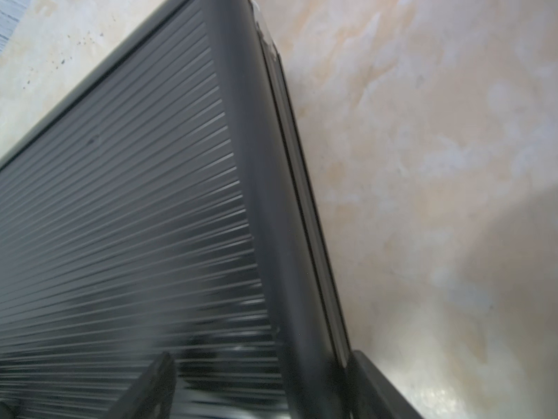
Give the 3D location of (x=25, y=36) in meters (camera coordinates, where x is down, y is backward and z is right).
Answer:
(-0.199, -0.278, -0.314)

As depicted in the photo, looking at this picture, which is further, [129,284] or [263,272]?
[129,284]

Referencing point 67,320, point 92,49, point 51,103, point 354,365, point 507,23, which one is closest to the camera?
point 354,365

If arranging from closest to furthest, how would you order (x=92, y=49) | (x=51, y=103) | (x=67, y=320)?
1. (x=67, y=320)
2. (x=92, y=49)
3. (x=51, y=103)

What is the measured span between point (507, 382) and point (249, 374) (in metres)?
0.110

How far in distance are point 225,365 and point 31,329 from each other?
16.5cm

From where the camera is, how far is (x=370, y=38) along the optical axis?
0.131m

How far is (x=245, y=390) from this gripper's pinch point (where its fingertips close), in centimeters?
1.7

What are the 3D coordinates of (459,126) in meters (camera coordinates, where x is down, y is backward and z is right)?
(-0.035, -0.115, 0.081)

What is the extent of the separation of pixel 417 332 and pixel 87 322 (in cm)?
18.4

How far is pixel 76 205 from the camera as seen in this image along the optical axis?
0.446ft

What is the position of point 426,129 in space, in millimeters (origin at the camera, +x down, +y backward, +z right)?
(-35, -119, 70)

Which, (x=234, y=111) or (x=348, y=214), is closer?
(x=234, y=111)

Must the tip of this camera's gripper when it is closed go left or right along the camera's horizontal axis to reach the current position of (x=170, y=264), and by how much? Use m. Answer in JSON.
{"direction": "left", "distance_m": 0.047}

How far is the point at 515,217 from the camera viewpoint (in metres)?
0.106

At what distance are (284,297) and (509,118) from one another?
0.118m

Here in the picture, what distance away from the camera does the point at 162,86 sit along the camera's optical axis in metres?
0.114

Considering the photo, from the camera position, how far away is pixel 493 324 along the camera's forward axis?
10.6 cm

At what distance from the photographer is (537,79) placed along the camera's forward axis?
10.6 centimetres

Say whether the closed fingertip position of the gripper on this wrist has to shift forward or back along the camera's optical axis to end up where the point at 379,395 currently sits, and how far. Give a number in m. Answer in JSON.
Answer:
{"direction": "back", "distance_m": 0.024}

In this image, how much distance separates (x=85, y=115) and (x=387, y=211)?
0.180 meters

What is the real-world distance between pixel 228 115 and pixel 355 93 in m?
0.076

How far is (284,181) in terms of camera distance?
0.290 ft

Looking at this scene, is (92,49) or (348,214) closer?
(348,214)

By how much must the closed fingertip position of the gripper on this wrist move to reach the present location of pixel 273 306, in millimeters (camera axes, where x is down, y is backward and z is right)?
(-23, 9, 5)

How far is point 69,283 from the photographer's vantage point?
13.6 centimetres

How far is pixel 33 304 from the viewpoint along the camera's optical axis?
15.0 centimetres
